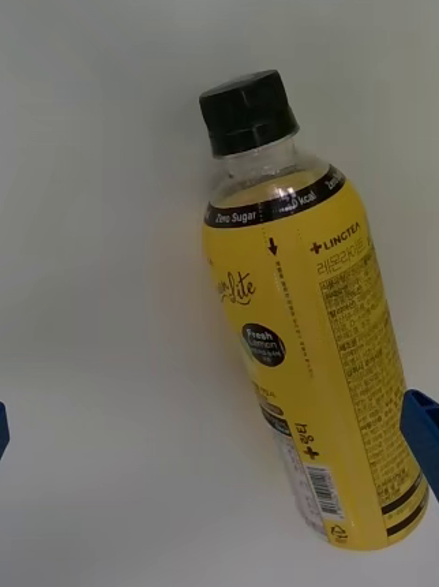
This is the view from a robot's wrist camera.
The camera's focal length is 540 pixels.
**Kindly provide the distance between the point at (276, 4) and the yellow can seen at (304, 329).
[A] 32.2 cm
[B] 13.2 cm
[C] 20.6 cm**
[B]

**How far does the yellow can seen at (304, 329) lie from the point of view of this shot?
[A] 40.1 cm
[B] 19.1 cm**
[B]

**the camera and the point at (244, 96) less than 30 cm apart?
[A] Yes
[B] No**
[A]

**Can you tell if the point at (139, 156) is closer to the camera than the point at (282, 262)?
[A] No
[B] Yes**
[A]

**Depth check: is the point at (169, 283) in front of the point at (173, 11) from the camera's point of view?
[A] Yes
[B] No**
[B]

**Give the depth of the point at (182, 167) relative to the camera.
[A] 21.7 cm
[B] 44.2 cm**
[A]

**Is the point at (276, 4) out past 10 cm from the camera?
[A] No
[B] Yes**
[B]

**Distance of the point at (244, 96) relative to the point at (169, 283)?
[A] 9.0 cm
[B] 16.0 cm**
[A]

